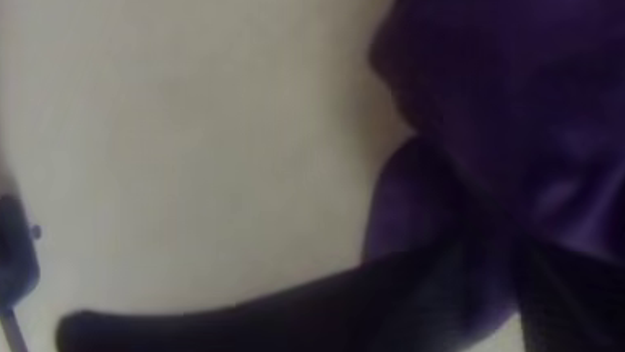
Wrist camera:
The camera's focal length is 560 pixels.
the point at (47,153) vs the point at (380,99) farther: point at (47,153)
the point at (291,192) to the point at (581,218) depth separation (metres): 0.06
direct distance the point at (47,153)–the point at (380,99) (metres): 0.16
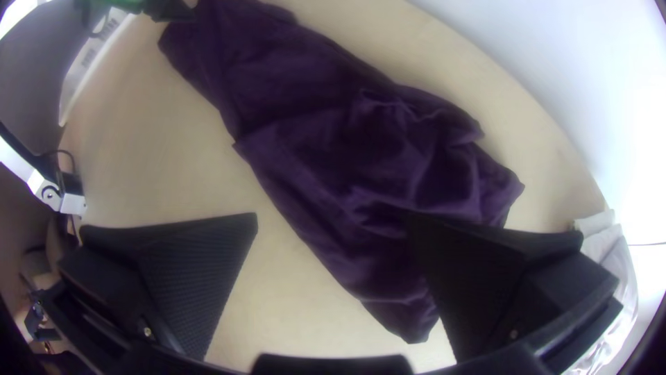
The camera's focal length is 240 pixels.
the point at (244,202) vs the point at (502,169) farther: point at (244,202)
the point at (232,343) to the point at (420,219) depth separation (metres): 0.12
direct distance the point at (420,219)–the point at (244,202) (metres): 0.21
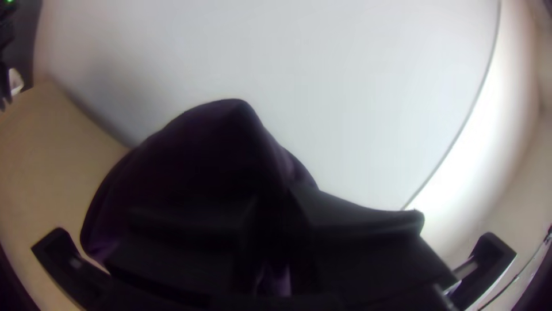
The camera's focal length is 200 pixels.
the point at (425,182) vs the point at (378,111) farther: point at (425,182)
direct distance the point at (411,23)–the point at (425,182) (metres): 0.54
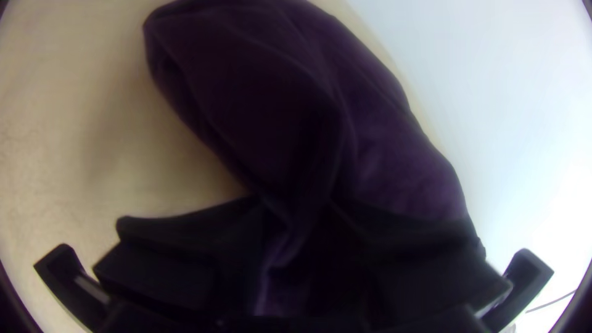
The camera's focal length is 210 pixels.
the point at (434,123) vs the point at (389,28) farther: point at (389,28)
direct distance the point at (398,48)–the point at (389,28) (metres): 0.06
